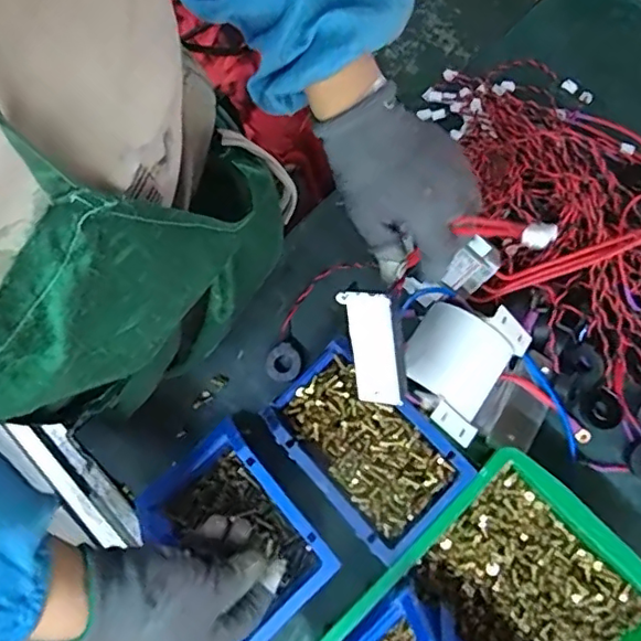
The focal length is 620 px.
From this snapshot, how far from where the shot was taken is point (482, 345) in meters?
0.52

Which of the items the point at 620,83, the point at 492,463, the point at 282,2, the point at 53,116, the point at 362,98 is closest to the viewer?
the point at 53,116

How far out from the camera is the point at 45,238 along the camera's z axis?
21.4 centimetres

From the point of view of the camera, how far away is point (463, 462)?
1.683ft

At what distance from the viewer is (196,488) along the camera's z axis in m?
0.57

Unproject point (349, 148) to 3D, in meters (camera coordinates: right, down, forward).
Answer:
(0.019, -0.111, 0.384)

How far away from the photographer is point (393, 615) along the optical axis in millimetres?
480

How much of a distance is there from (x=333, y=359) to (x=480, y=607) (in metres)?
0.23

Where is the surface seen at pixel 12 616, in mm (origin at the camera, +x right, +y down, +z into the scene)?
(-168, 159, 366)

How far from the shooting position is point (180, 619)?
0.43m

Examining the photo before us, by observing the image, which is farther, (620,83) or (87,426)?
(620,83)

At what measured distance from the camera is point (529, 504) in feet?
1.75

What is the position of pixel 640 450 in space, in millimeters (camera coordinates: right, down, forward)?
(292, 115, 574)

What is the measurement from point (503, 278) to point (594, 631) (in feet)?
0.95

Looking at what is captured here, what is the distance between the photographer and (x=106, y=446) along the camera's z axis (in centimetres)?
59.5

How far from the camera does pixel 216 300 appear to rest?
0.46 meters

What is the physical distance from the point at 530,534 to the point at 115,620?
0.33 meters

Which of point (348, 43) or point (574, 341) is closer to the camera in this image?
point (348, 43)

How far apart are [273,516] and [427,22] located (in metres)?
1.39

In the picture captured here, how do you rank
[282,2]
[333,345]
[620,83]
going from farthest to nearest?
[620,83], [333,345], [282,2]

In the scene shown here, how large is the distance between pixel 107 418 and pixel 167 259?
36.9cm

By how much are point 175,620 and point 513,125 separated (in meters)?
0.49

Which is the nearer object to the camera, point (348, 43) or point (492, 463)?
point (348, 43)
